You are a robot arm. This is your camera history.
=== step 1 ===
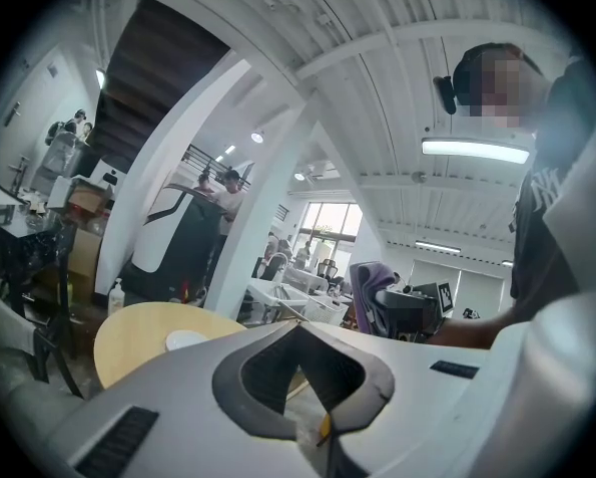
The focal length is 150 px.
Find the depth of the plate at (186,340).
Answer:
0.36m, roughly.
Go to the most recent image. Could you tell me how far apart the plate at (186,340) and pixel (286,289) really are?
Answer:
That's roughly 1.22m.
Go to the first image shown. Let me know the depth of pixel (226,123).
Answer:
4.97m or so.
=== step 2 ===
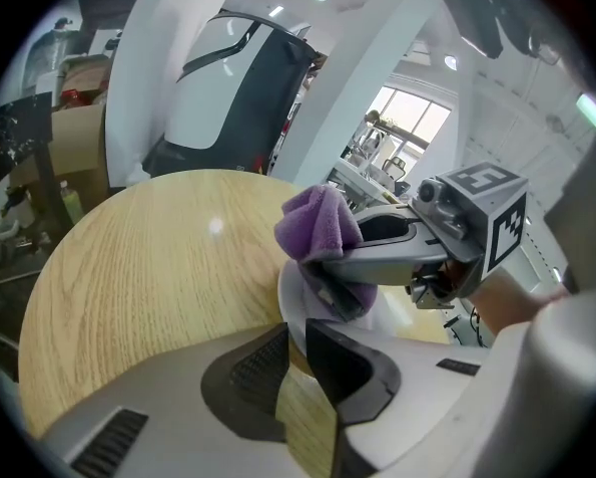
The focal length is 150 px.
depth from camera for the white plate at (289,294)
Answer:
Looks like 0.13m.
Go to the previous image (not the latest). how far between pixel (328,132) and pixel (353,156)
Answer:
I'd say 0.64m.
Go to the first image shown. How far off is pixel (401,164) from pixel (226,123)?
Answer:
roughly 6.40m
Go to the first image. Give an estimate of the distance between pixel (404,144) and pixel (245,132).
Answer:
About 5.87m.
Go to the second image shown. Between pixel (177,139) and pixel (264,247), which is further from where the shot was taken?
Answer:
Pixel (177,139) sits farther back.
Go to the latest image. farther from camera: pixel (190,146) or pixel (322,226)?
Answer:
Pixel (190,146), by depth.
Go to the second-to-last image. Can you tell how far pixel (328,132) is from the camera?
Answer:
Depth: 1.59m.
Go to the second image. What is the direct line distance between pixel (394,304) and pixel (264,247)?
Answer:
approx 0.22m
